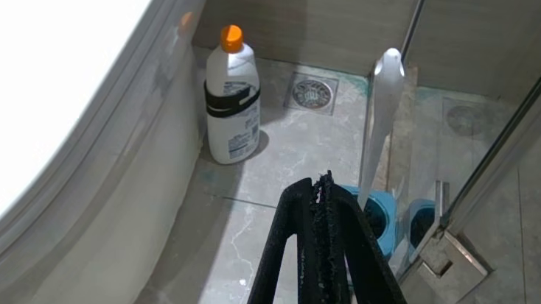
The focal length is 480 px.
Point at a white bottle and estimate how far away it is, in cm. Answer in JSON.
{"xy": [233, 101], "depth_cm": 70.8}
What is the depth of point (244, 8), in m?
0.879
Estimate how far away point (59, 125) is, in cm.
34.6
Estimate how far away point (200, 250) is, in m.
0.756
